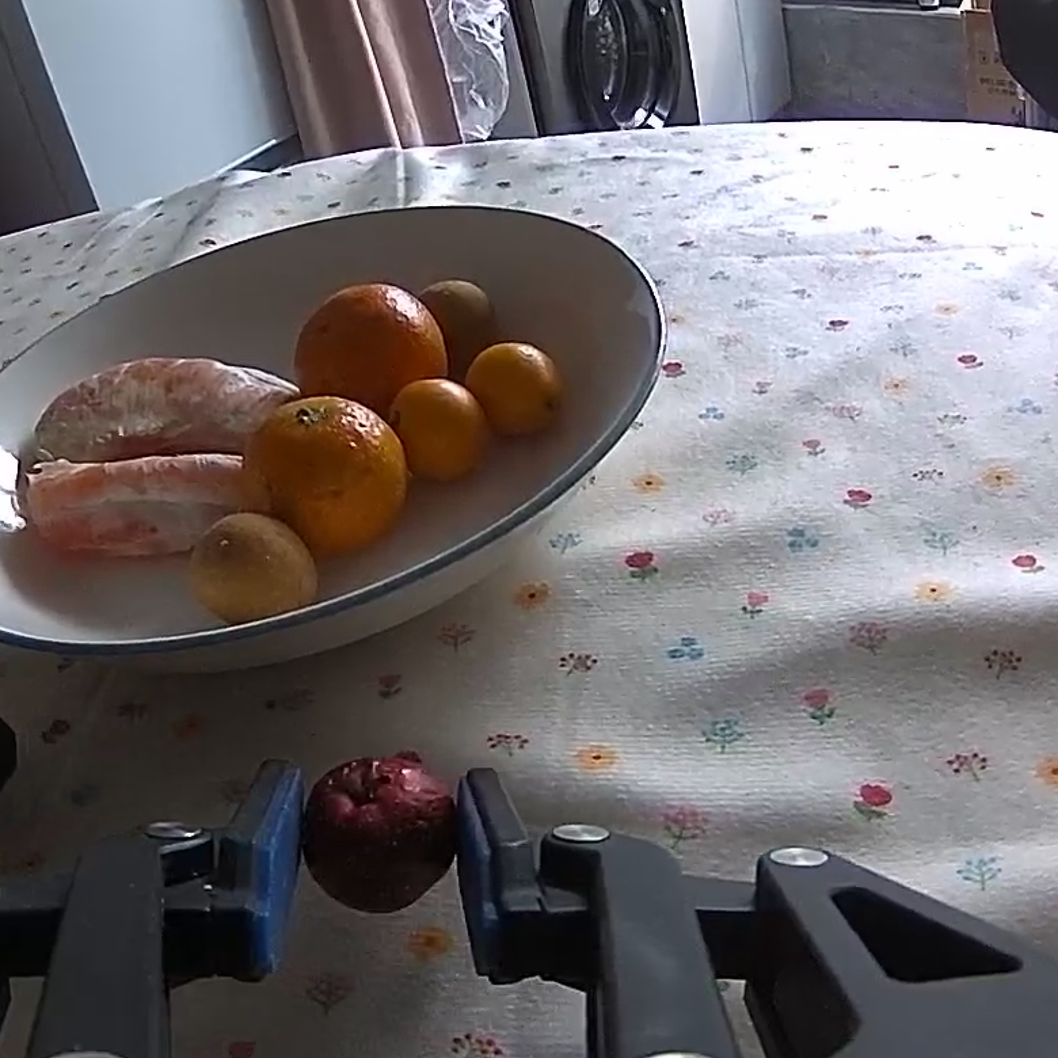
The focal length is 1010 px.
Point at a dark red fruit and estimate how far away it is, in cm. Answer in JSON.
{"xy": [375, 815], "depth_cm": 12.4}
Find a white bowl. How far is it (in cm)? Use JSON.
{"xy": [563, 289], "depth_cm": 27.6}
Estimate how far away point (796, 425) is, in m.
0.249
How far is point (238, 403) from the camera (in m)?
0.281
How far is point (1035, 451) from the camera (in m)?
0.214
